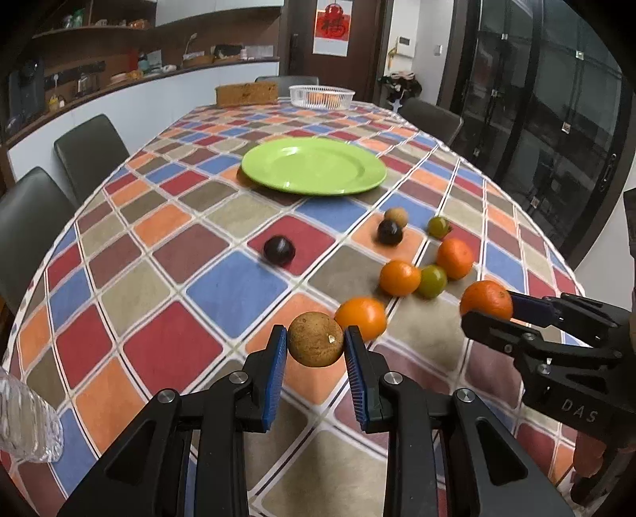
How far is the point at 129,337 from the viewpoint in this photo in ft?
0.507

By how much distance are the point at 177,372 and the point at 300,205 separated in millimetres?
224

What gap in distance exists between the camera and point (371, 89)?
190.4cm

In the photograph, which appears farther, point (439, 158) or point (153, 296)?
point (439, 158)

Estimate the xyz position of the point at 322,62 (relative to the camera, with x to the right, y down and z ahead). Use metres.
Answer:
(0.068, -1.993, 1.720)

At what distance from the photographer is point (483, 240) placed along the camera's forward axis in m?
0.282

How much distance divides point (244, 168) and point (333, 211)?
14.3cm

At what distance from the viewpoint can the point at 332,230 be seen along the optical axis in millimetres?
262

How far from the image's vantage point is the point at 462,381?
0.152m

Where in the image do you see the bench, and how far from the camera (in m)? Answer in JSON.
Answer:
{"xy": [234, 286], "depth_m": 0.200}

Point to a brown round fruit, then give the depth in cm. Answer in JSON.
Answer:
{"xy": [315, 339], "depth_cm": 10.7}

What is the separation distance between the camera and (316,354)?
10.5cm

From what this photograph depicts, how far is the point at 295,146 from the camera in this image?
40.0 cm

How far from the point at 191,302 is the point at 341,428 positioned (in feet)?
0.495

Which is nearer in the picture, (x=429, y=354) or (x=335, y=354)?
(x=335, y=354)

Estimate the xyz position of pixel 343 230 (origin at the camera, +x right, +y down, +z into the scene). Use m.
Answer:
(0.030, -0.043, 0.262)

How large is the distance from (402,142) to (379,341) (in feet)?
1.872

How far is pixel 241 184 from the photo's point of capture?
1.053ft

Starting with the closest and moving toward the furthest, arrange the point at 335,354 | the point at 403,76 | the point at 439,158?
the point at 335,354 < the point at 439,158 < the point at 403,76
